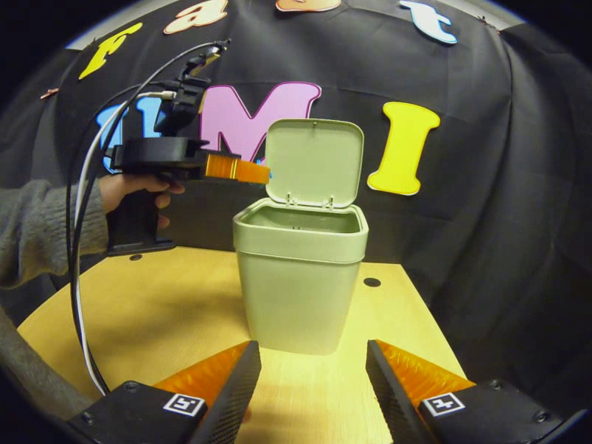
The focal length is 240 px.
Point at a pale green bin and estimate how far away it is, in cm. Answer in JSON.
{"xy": [301, 224], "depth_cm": 50.9}
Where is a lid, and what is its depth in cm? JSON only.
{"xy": [314, 144], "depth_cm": 42.0}
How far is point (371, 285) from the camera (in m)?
0.670
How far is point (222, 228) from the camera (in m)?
0.736
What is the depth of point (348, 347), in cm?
43.7
